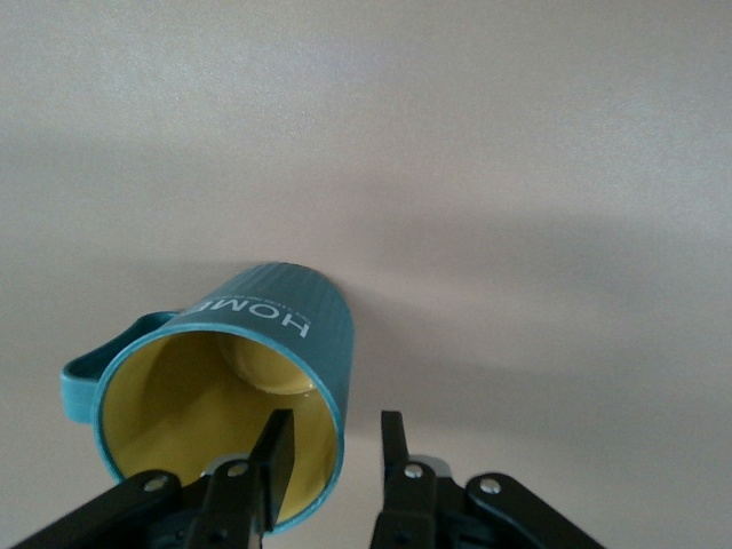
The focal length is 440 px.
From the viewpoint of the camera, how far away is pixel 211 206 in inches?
8.75

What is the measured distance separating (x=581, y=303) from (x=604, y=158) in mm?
73

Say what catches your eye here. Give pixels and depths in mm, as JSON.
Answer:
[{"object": "cup", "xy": [269, 326], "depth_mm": 142}]

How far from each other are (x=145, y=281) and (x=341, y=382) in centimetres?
13.7

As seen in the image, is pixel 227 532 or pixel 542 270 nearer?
pixel 227 532

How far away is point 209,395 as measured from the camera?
21.2 cm

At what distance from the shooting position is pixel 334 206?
220 mm

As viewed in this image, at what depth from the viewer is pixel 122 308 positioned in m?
0.239

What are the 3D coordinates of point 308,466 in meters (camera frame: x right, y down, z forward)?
(-0.024, 0.074, 0.172)

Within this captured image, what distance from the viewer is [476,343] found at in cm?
23.6

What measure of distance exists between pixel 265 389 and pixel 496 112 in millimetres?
185

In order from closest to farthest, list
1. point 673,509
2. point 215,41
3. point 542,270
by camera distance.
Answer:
point 215,41 → point 542,270 → point 673,509

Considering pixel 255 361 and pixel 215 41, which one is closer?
pixel 215 41

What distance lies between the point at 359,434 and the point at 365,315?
73 mm

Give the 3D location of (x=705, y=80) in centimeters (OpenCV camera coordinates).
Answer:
(15.2, -8.8, 19.8)

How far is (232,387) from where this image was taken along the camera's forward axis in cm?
23.2

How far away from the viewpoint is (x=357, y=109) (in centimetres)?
20.7

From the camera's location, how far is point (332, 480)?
0.146 metres
